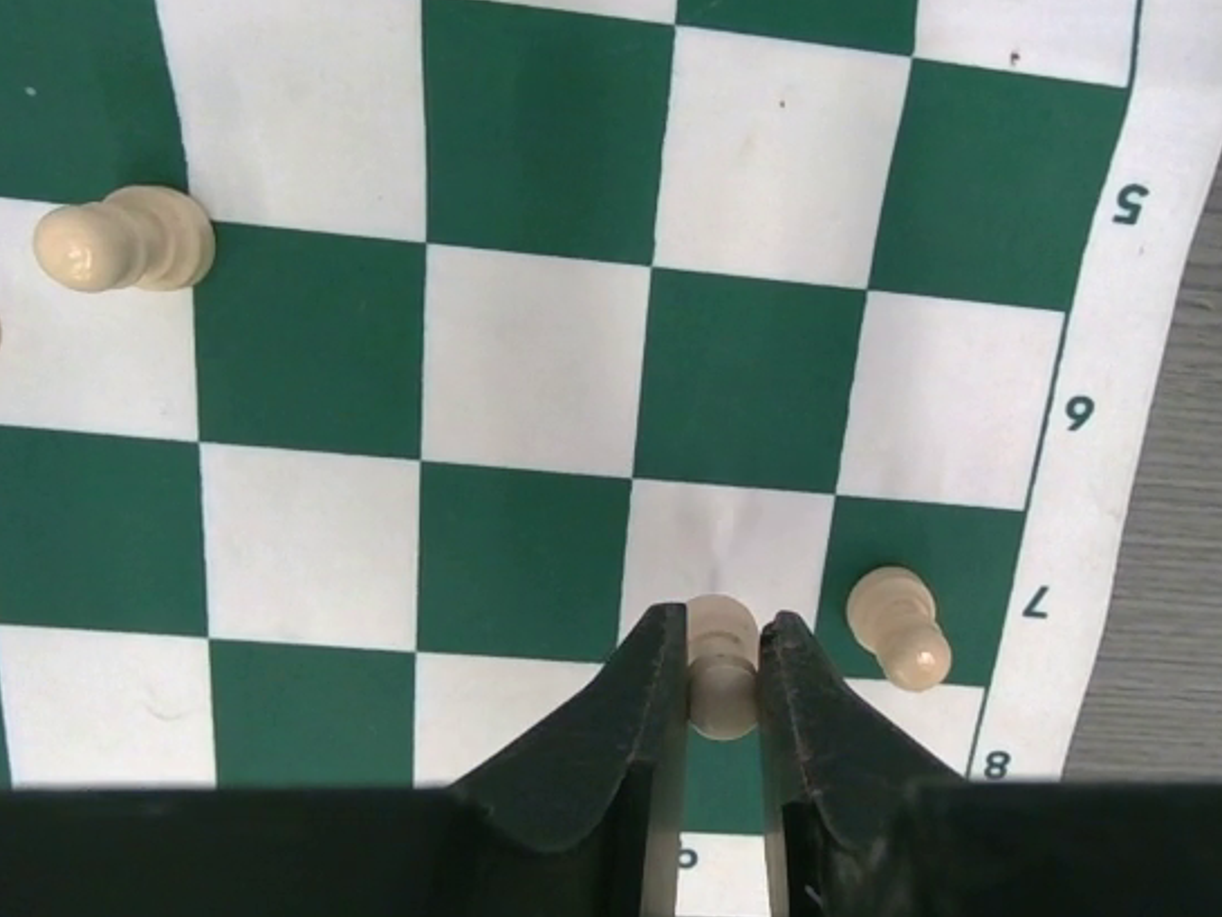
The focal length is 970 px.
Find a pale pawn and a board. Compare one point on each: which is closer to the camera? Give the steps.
Pale pawn: pixel (126, 243), depth ≈ 13.4 cm
Board: pixel (676, 317), depth ≈ 16.5 cm
Comparison: 13.4 < 16.5
Closer: pale pawn
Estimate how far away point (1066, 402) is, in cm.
17.6
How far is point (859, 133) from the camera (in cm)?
15.5
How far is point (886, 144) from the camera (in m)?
0.16
